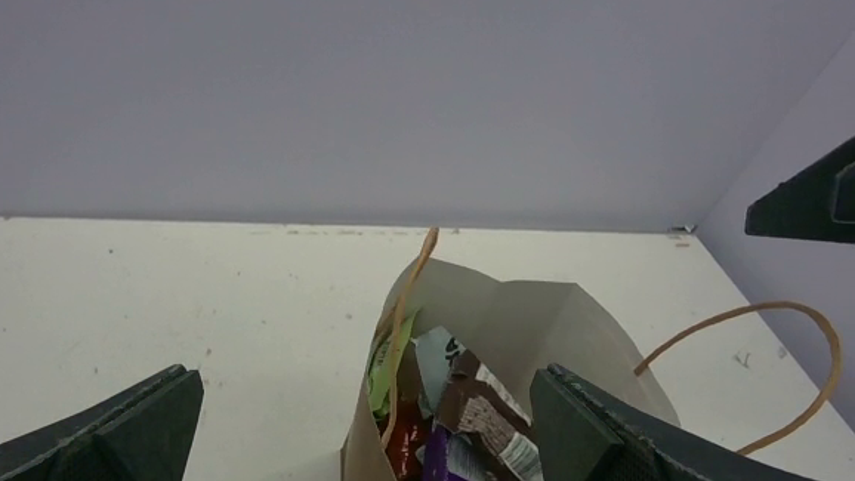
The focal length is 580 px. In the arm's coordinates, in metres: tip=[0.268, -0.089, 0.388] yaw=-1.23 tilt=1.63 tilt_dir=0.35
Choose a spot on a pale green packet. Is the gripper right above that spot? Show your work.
Pale green packet: pixel (379, 369)
Spot straight below the gripper: below the image
Gap right in the image ≈ 0.031 m
Gap up in the image ≈ 0.121 m
Image right, in the arm's axes = (cos(yaw), sin(yaw)) = (cos(-1.23), sin(-1.23)) = (0.334, -0.942)
Image up, in the arm's axes = (-sin(yaw), cos(yaw)) = (0.942, 0.334)
Move = gap right × image right + gap up × image up = 0.031 × (0.334, -0.942) + 0.121 × (0.942, 0.334) = (0.124, 0.011) m
New position = tip + move = (0.268, -0.089) + (0.124, 0.011) = (0.392, -0.078) m
Length of the move = √(0.124² + 0.011²) = 0.124 m
Lined up (within 0.02 m)? 0.124 ≥ 0.02, so no
